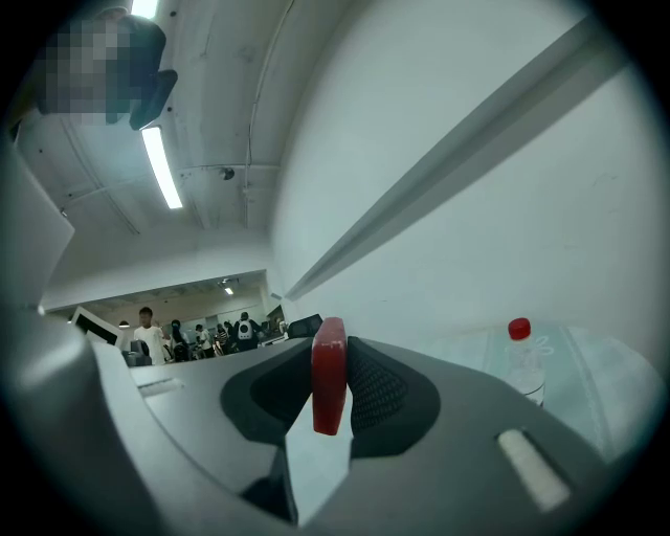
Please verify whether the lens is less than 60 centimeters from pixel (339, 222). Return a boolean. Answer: false
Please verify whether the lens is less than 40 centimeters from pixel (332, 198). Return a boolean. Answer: false
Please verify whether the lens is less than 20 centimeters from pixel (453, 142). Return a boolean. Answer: false
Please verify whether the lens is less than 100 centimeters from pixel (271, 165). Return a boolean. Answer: false
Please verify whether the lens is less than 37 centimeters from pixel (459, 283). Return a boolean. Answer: false
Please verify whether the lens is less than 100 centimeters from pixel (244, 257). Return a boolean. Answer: false
